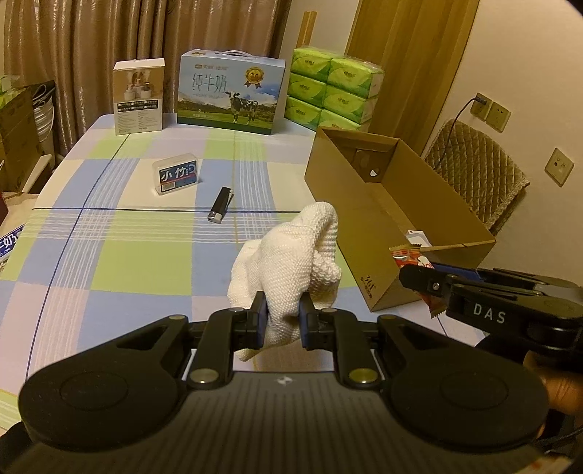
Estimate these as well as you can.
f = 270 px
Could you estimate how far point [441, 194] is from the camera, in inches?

18.4 in

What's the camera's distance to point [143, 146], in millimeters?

571 mm

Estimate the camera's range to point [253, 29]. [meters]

1.222 m

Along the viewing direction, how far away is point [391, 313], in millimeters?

374 mm

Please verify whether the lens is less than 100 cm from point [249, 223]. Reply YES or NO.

YES

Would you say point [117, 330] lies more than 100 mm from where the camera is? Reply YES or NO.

YES

